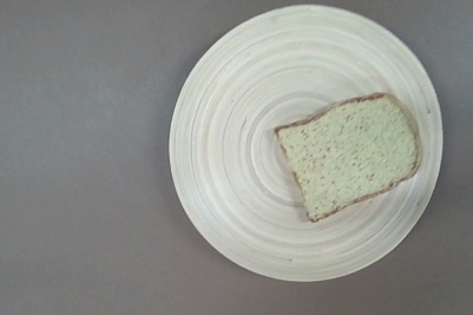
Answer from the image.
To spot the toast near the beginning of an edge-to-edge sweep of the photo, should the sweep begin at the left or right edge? Right.
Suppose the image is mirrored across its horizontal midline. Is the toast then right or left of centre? Right.
